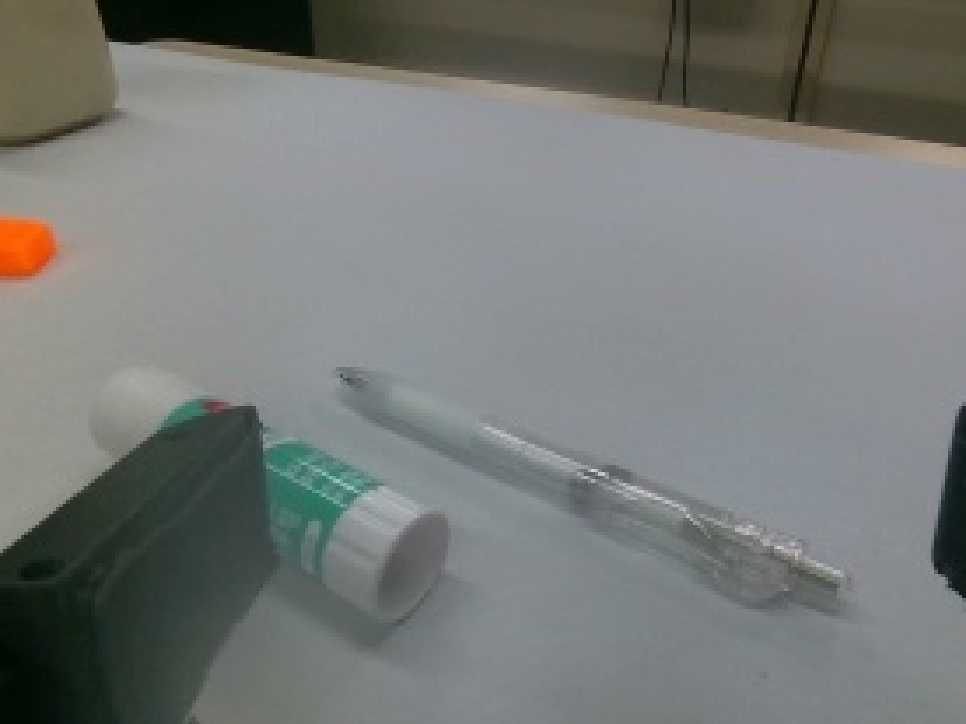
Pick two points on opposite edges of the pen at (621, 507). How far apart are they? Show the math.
True size ≈ 14.2 cm
Edges: (345, 389), (831, 597)
Apparent size = √((831 - 345)² + (597 - 389)²) = 529 px
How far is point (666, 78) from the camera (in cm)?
147.8
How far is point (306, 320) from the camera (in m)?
0.258
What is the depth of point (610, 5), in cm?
144.0
